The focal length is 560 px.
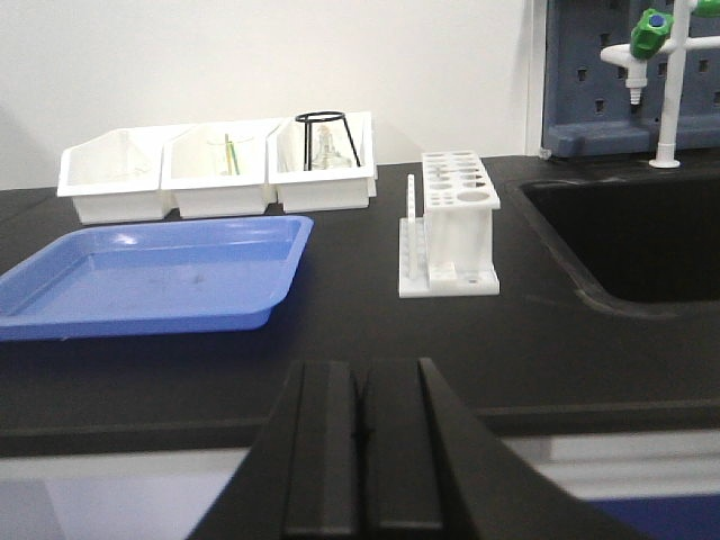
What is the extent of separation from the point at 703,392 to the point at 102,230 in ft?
2.26

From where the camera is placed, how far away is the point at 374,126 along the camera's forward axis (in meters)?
1.06

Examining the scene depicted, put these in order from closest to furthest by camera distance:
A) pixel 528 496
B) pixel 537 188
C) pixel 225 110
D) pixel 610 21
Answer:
pixel 528 496
pixel 537 188
pixel 610 21
pixel 225 110

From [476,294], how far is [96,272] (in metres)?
0.46

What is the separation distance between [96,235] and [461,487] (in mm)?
758

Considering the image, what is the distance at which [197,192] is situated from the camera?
837 mm

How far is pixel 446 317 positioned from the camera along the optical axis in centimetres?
51.3

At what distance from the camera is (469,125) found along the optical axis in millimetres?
1054

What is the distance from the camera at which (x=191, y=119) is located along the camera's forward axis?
1.07 metres

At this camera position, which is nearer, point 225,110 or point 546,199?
point 546,199

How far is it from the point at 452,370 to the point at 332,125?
0.55 meters

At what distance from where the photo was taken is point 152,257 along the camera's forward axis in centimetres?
71.5

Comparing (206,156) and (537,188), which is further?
(206,156)

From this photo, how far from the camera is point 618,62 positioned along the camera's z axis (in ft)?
2.48

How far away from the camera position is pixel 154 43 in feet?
3.36

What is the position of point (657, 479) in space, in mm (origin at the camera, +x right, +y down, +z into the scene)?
(230, 174, 430)

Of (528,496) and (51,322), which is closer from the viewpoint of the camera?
(528,496)

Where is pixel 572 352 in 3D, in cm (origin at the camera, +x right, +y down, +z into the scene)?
(17.1, 7.9, 44.7)

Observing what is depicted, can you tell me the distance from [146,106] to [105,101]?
0.261 feet

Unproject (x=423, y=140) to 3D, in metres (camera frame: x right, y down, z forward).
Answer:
(0.125, -0.220, 1.068)

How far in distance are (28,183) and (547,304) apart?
41.83 inches

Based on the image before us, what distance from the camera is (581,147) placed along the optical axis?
0.94 m

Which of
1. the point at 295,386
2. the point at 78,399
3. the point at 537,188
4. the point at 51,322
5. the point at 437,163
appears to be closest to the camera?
the point at 295,386
